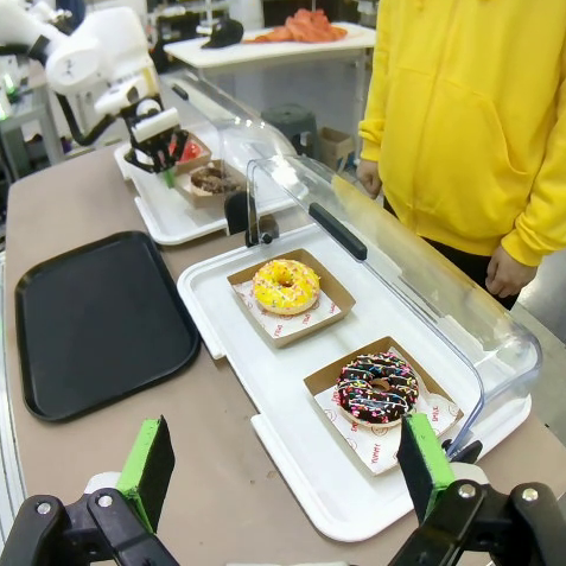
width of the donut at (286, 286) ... 92 mm
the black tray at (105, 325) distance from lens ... 579 mm
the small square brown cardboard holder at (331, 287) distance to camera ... 605 mm
